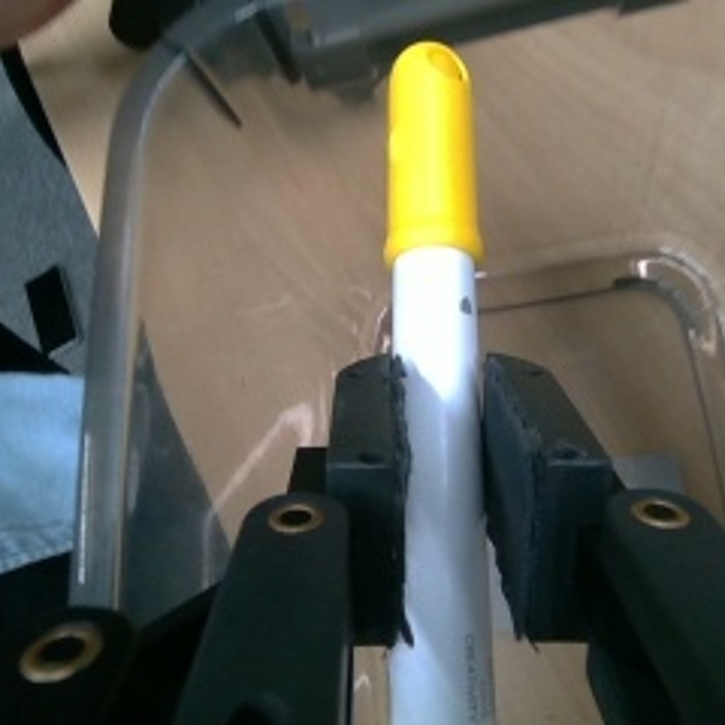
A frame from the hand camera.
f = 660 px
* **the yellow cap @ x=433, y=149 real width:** 1.5 cm
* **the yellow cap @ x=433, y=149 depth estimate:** 10.2 cm
